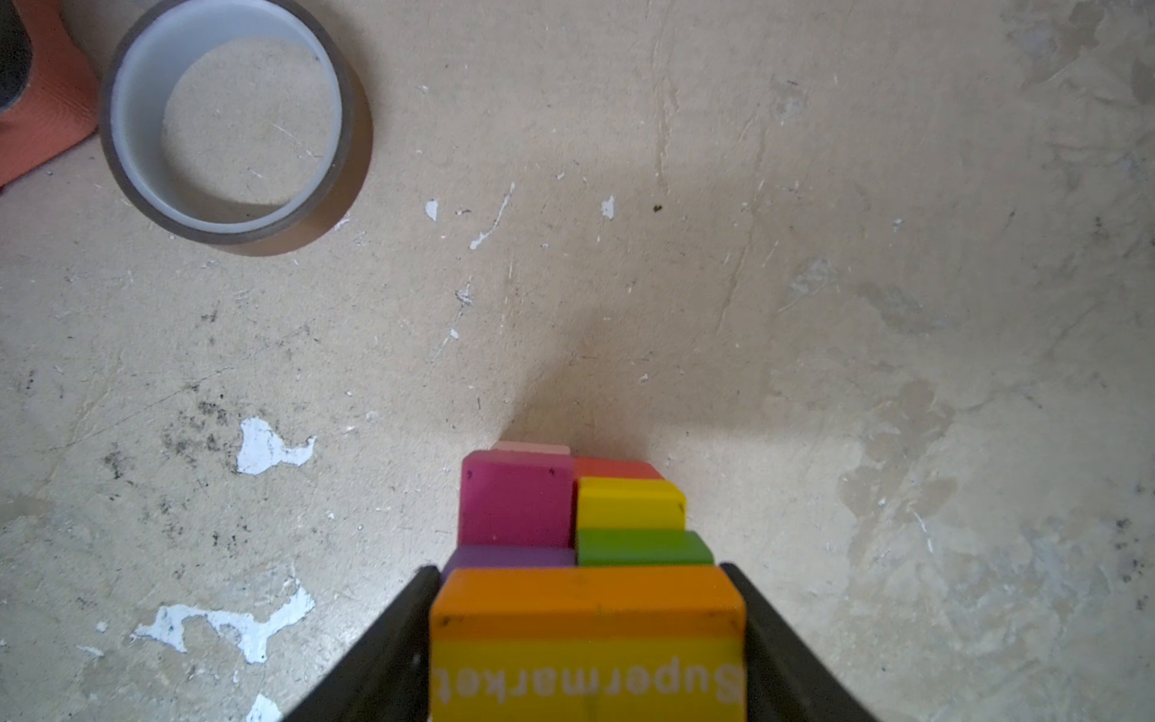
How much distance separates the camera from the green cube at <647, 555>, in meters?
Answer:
0.091
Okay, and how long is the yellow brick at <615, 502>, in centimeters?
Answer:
2.7
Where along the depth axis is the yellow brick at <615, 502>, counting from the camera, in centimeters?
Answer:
10.2
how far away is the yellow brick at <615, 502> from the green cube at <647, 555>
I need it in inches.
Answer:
0.6
